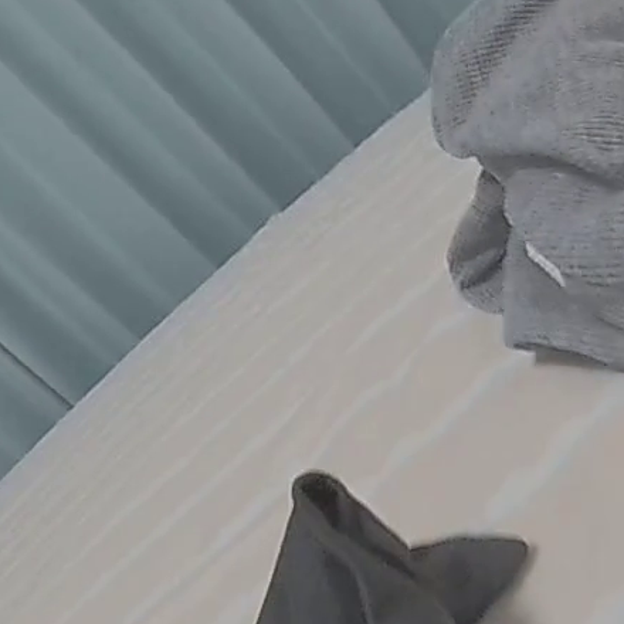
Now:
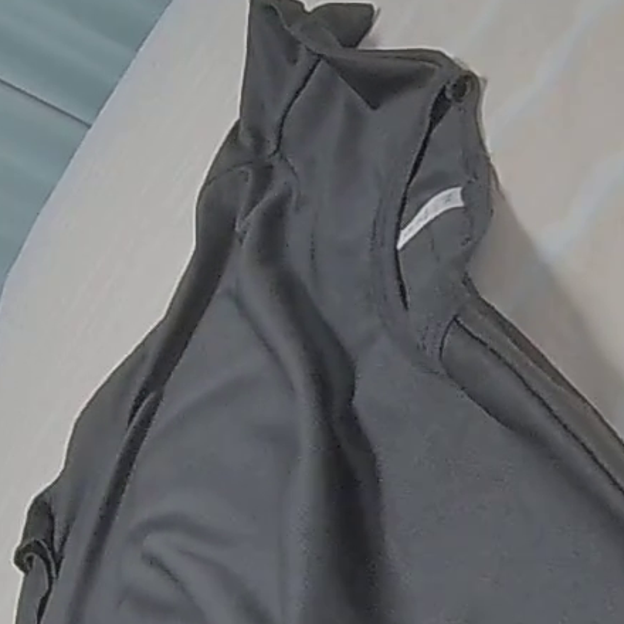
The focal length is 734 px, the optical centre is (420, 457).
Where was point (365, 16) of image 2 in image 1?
[508, 563]
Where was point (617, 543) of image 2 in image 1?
out of view
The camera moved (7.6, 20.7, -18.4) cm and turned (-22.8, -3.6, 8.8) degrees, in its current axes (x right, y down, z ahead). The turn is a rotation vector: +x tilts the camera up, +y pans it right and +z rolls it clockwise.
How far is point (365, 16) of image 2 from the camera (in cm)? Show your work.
Match in image 1: (508, 563)
Lens distortion: too large to triangulate
Depth ≈ 40.4 cm
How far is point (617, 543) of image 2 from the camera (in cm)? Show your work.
Match in image 1: out of view, so can't triangulate
Depth ≈ 17.6 cm
